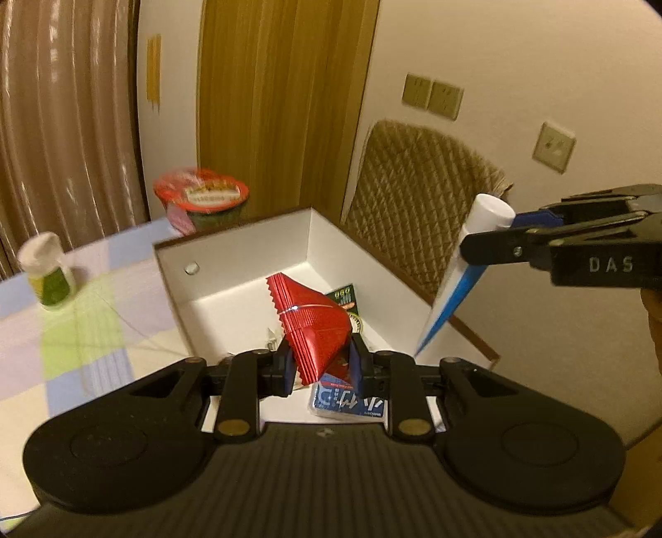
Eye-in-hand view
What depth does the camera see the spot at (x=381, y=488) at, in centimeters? 4.3 centimeters
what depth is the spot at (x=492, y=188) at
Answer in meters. 0.568 meters
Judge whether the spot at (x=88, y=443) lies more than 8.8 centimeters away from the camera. No
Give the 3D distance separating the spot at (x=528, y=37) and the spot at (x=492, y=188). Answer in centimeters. 37.5 centimeters
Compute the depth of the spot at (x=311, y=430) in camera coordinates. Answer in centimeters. 6.0 centimeters
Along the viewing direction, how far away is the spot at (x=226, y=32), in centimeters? 46.2 centimeters
